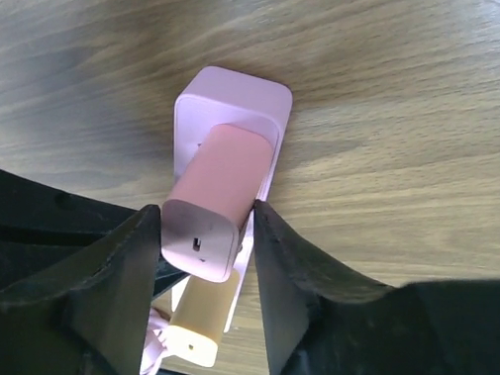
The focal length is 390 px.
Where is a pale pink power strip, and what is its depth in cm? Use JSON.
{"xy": [225, 164], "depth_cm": 13.7}
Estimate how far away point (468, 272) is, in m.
0.196
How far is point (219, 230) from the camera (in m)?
0.129
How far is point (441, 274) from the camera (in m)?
0.204
